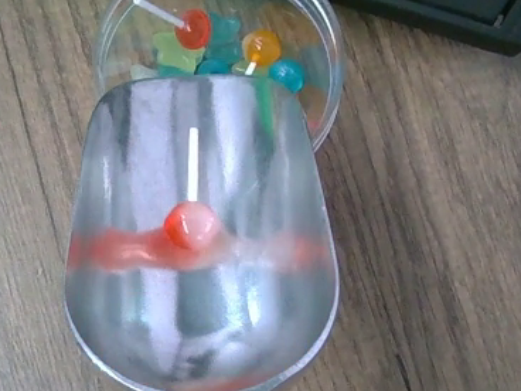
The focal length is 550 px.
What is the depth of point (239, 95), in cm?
14.1
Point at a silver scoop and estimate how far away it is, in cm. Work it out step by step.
Location: (208, 340)
Edges: (79, 342), (323, 342)
Apparent span = 323 − 79 = 244 px
True span ≈ 4.9 cm
Distance = focal length × true span ÷ apparent span = 550 × 4.9 ÷ 244 = 11.0 cm
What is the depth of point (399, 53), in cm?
24.3
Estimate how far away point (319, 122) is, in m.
0.206
